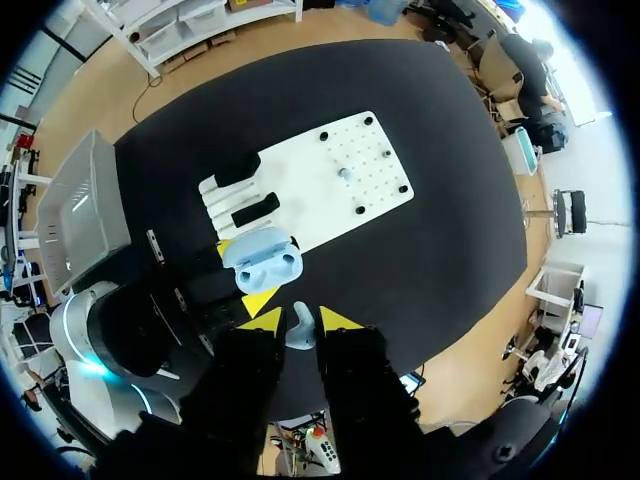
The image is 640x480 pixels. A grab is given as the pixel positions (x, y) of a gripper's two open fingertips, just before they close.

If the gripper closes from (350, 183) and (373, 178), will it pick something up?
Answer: No

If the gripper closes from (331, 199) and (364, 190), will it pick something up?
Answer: No

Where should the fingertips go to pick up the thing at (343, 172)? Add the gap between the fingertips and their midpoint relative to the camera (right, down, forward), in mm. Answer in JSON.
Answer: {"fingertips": [[333, 179], [353, 173]], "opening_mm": 32, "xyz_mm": [51, -80, 288]}

